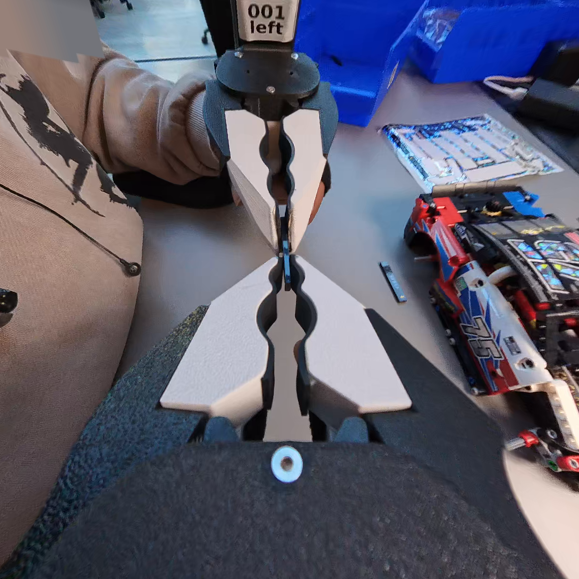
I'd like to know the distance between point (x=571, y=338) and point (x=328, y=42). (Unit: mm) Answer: About 684mm, straight-line.
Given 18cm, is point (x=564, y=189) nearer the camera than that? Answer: No
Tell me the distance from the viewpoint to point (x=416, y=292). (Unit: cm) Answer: That's 25.6cm.
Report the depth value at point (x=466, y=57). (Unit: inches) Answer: The depth is 17.8in.
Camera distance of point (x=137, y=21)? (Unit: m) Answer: It's 2.992m away.
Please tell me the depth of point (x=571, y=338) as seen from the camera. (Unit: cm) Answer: Around 17.6cm.
